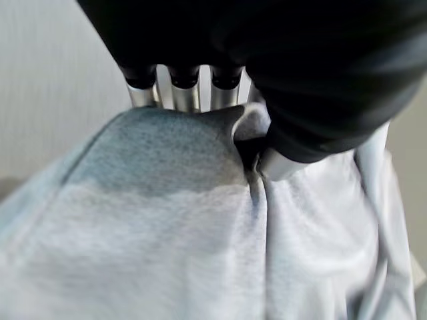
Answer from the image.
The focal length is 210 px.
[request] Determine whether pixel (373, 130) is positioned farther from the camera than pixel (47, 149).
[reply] No
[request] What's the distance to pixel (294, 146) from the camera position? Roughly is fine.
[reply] 73 mm
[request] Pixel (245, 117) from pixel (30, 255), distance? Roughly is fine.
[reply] 128 mm
